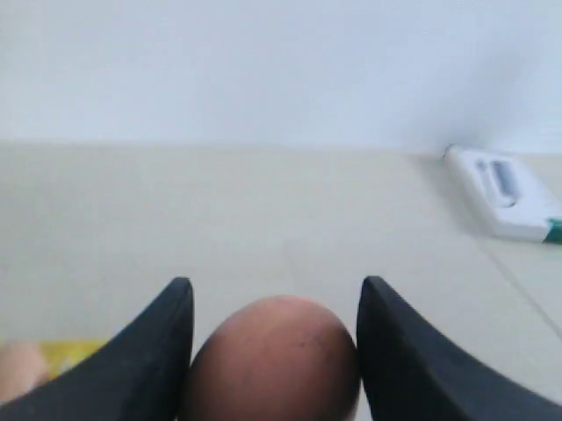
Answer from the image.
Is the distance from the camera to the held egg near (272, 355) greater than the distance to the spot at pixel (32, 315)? no
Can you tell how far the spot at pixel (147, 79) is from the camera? approximately 54.1cm
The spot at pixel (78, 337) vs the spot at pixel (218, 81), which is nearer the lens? the spot at pixel (78, 337)
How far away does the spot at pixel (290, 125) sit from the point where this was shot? approximately 62.5cm
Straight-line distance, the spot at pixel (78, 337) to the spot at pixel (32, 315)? approximately 4.8cm
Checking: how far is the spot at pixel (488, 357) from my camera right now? approximately 40.4cm
